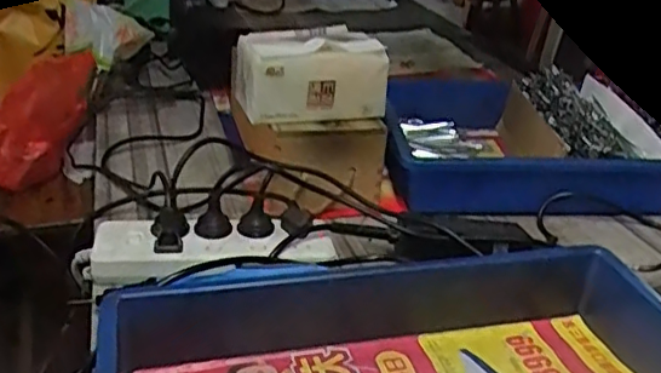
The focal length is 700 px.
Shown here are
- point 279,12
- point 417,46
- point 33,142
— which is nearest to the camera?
point 33,142

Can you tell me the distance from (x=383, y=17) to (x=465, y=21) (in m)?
1.381

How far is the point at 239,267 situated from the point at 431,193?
0.255 m

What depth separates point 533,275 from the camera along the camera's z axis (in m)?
0.585

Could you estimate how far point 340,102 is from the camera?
0.720m

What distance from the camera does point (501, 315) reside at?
0.601m

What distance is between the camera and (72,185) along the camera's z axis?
95.0cm

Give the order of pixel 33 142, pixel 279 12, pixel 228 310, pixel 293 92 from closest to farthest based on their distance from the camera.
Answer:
pixel 228 310 → pixel 293 92 → pixel 33 142 → pixel 279 12

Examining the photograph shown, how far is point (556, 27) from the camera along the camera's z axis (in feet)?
8.046

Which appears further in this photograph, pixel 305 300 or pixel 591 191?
pixel 591 191

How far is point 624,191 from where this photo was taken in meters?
0.773

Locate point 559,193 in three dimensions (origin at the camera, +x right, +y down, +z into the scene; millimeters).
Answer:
(253, 7, 770)

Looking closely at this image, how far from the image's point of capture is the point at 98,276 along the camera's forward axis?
615 mm

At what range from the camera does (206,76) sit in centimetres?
105.6

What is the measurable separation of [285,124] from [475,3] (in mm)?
2084

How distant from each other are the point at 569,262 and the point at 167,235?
35.0cm

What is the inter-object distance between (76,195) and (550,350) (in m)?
0.631

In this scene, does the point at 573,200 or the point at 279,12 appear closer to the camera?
the point at 573,200

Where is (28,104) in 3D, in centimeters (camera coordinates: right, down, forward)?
(-33.7, -9.1, 77.9)

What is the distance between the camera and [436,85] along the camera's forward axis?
3.516ft

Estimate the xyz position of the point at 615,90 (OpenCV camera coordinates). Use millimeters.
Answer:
(360, -122, 882)

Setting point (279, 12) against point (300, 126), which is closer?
point (300, 126)

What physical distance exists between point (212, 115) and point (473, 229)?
42.6cm
